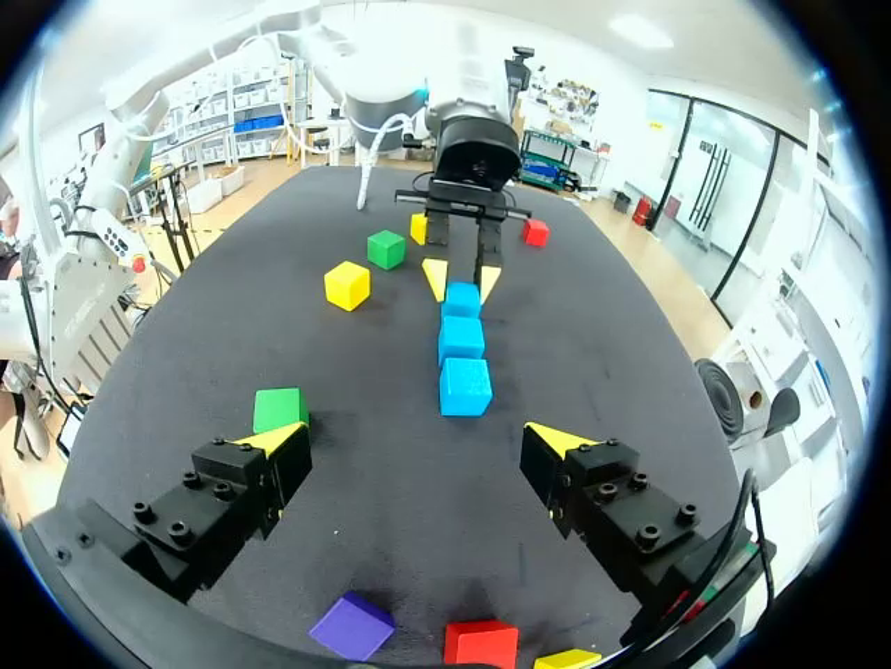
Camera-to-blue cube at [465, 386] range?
~7.3 inches

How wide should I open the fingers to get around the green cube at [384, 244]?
~1.6 inches

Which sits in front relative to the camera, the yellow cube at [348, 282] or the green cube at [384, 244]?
the yellow cube

